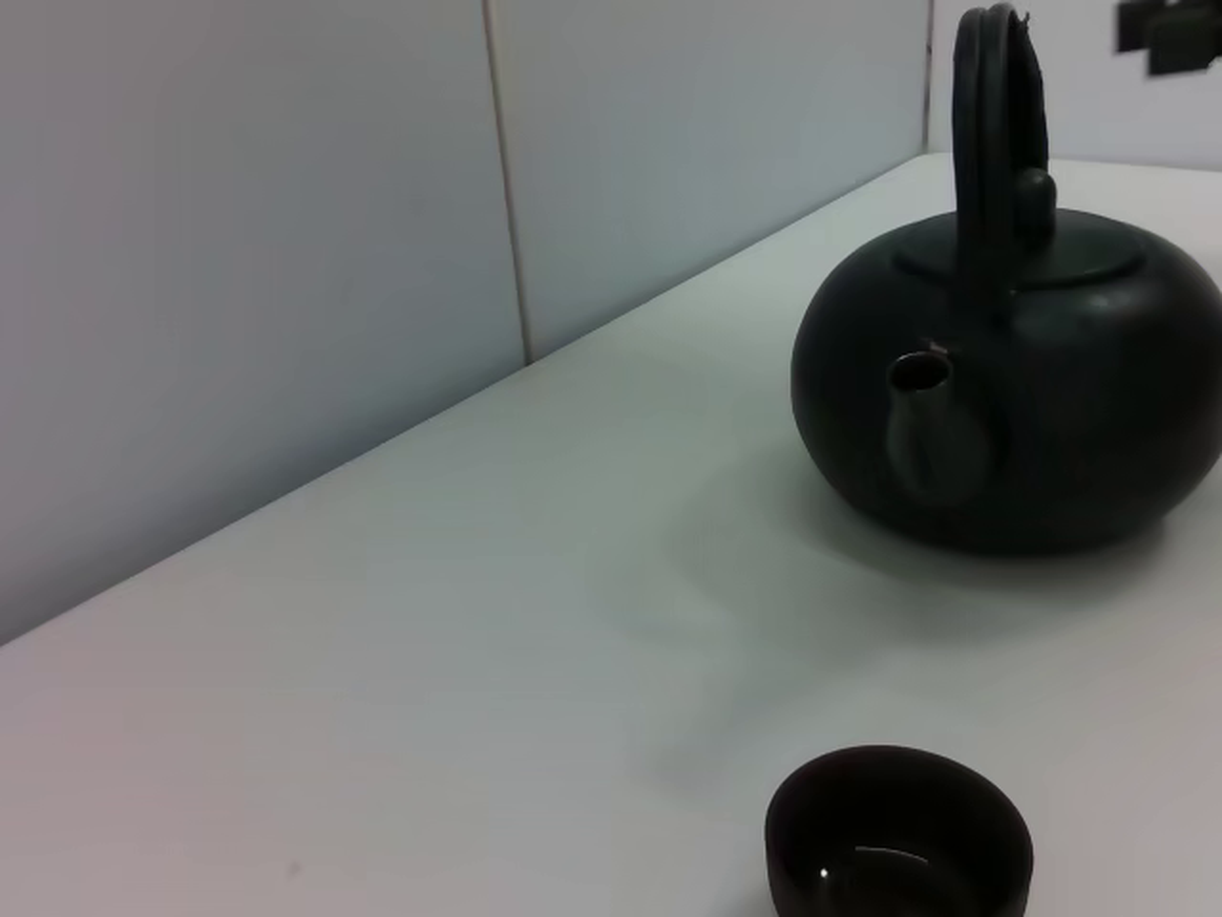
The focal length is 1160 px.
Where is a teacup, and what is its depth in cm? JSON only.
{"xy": [898, 833], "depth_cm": 25.8}
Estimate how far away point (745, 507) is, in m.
0.402
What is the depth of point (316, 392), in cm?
45.6
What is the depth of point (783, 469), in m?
0.423
